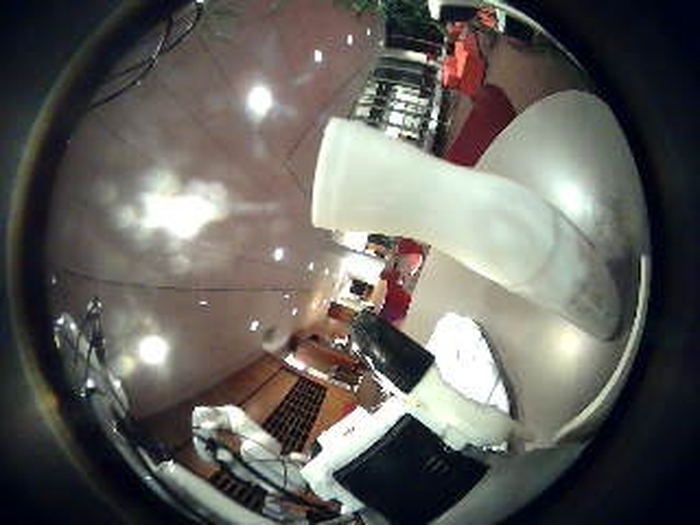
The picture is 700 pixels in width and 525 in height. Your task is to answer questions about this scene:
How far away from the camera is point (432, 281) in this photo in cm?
59.7

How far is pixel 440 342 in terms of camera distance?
0.311 meters

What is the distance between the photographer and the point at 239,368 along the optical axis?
296.2 centimetres

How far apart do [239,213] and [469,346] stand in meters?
2.882

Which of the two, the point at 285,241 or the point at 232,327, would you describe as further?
the point at 285,241

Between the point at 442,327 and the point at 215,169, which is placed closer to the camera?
the point at 442,327

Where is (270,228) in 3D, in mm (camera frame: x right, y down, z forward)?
(-1484, -563, 2975)

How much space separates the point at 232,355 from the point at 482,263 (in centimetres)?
416.8

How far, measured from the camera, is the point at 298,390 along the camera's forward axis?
3140 mm

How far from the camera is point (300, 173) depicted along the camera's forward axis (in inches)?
128.60

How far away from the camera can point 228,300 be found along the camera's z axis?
2.448 metres

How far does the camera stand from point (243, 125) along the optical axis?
1681 millimetres

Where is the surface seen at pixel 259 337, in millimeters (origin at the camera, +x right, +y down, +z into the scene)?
(-2130, 1916, 3466)

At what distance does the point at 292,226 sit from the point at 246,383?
377.2 cm

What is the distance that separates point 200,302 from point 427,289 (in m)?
2.896

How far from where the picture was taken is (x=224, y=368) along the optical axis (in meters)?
2.510

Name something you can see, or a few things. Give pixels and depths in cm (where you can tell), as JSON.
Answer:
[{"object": "round white table", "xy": [609, 152]}, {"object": "folded white cloth", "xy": [473, 364], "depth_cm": 19.2}, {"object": "white spray bottle", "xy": [460, 208], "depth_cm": 5.0}]

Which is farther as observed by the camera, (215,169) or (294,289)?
(294,289)
